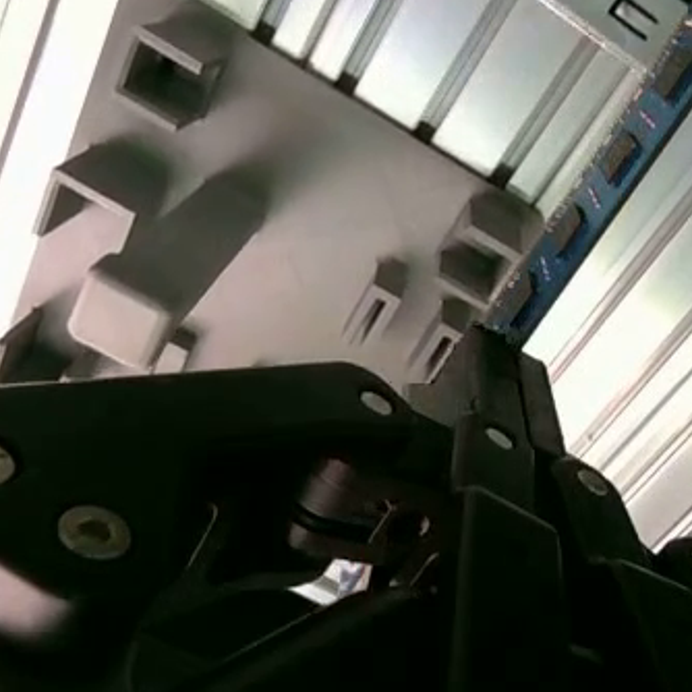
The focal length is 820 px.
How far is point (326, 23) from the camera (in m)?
0.343
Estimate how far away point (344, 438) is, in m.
0.104
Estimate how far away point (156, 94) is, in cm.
33.0
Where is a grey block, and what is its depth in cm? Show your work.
Pixel: (382, 299)
Opposite edges: (356, 344), (401, 263)
Size in pixels = √((401 − 356)² + (344 − 263)²) = 93 px
Real size ≈ 4.4 cm
Depth = focal length × real size ÷ size in pixels = 820 × 4.4 ÷ 93 = 38.8 cm
